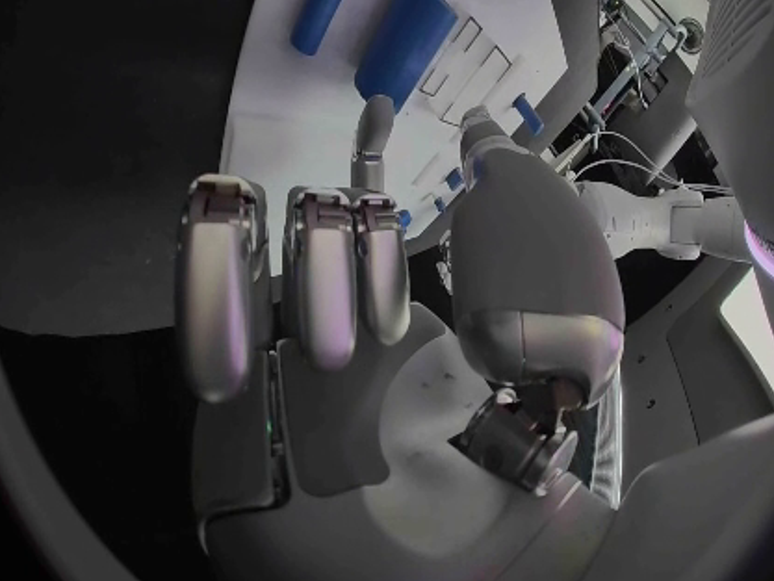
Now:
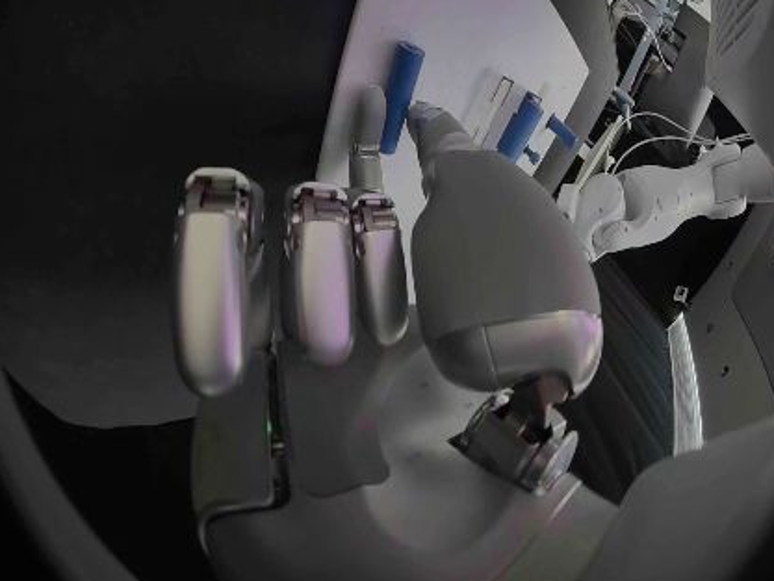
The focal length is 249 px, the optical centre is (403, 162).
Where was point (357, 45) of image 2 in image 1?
out of view
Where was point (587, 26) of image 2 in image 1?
[573, 17]
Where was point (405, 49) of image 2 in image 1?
out of view
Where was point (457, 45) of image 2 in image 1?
out of view
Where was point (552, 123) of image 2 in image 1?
[520, 103]
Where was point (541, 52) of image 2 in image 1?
[520, 17]
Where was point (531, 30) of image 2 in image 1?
out of view
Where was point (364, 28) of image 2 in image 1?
out of view
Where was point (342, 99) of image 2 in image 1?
out of view
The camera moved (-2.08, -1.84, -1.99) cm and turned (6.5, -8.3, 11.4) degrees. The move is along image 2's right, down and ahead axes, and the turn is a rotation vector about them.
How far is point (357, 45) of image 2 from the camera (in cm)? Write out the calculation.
In image 1: out of view, so can't triangulate
Depth by eye ≈ 10.8 cm
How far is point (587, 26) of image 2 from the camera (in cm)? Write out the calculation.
In image 1: (573, 17)
Lens distortion: too large to triangulate
Depth by eye ≈ 25.4 cm
